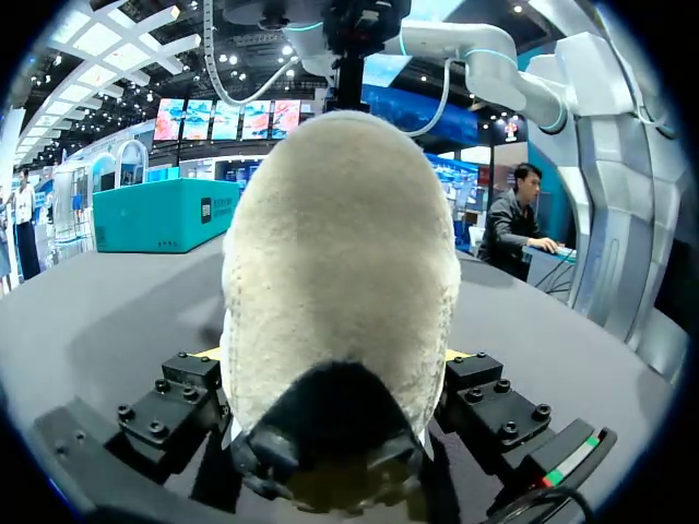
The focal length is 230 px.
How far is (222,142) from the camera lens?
13.928 feet

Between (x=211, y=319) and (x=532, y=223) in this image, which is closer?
(x=211, y=319)

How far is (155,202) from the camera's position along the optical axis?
31.5 cm

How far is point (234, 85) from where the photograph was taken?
365.4 cm

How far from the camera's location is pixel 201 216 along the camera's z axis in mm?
416

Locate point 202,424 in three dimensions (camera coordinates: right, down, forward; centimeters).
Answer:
(-4.3, 5.0, 4.8)

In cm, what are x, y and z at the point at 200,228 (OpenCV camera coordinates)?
(-29.6, -6.8, 41.4)

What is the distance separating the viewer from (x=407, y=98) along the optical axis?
2.261 m

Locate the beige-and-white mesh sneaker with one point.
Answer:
(339, 251)

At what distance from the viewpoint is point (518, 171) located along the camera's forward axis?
1.111 m

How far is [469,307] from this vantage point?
23.0cm

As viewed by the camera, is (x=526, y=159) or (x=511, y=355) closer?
(x=511, y=355)

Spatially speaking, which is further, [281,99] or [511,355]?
[281,99]

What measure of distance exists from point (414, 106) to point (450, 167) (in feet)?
2.959

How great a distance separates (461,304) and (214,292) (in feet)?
0.926

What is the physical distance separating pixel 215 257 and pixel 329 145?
1.214ft

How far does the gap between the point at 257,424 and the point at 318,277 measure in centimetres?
4.3

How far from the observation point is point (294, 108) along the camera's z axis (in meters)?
4.264
